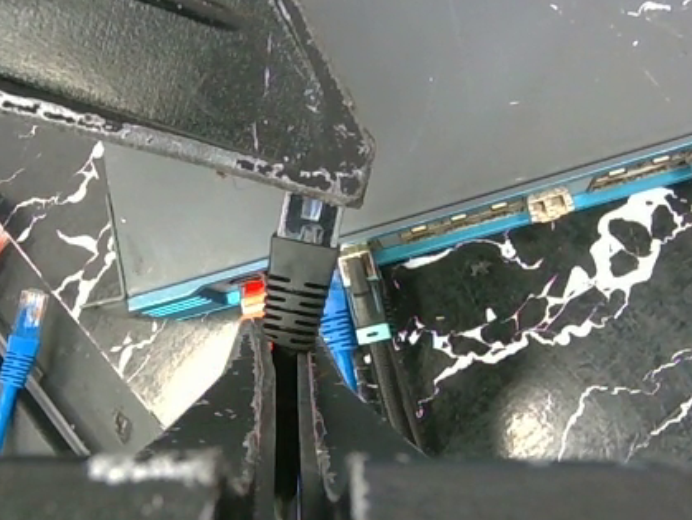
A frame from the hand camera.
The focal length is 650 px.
depth reading for the spot at pixel <380, 45> (cm)	23
the spot at pixel <319, 347> minus the spot at pixel <251, 132> depth (cm)	2
the spot at pixel <126, 124> depth value (cm)	10
farthest of the spot at pixel <455, 501> and the spot at pixel <2, 220>	spot at pixel <2, 220>
the spot at pixel <628, 75> distance from lens (cm)	21
